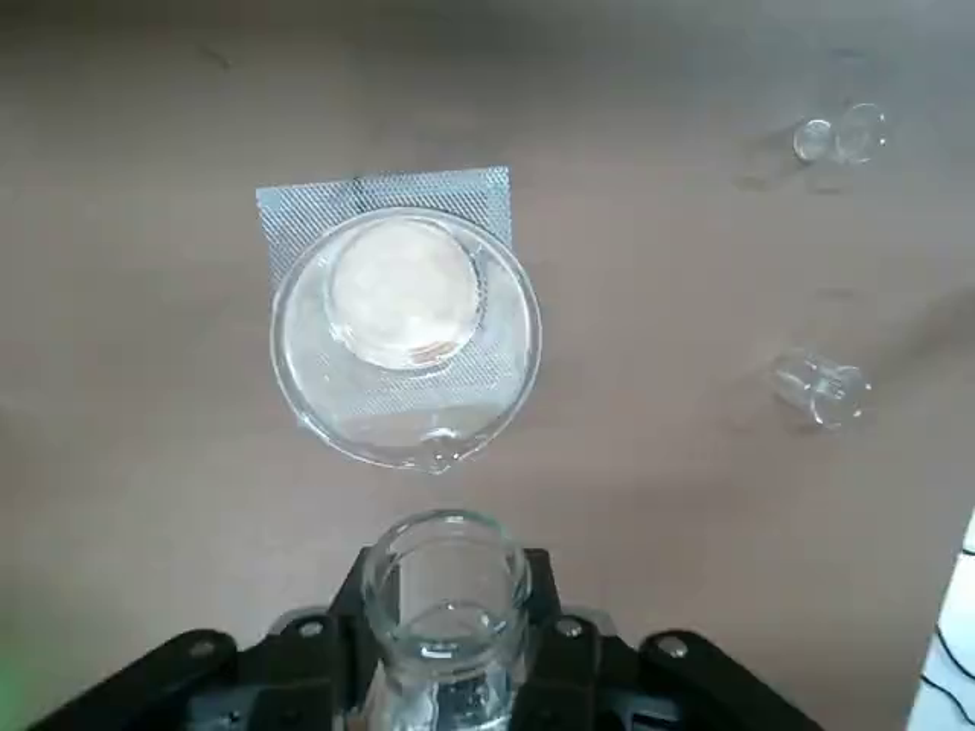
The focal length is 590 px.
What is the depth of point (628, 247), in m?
0.457
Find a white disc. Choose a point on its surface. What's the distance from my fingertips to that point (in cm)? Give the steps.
Where the fingertips would meet: at (457, 574), depth ≈ 15.6 cm
White disc: at (404, 290), depth ≈ 30.6 cm
Forward = object depth - fingertip depth = 30.6 - 15.6 = 15.0 cm
Right of the fingertips ≈ -3.6 cm
Down from the fingertips ≈ -9.5 cm
Distance = √(forward² + right² + down²) = √(15.0² + (-3.6)² + (-9.5)²) = 18.1 cm
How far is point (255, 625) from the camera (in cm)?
50.8
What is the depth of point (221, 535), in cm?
47.9
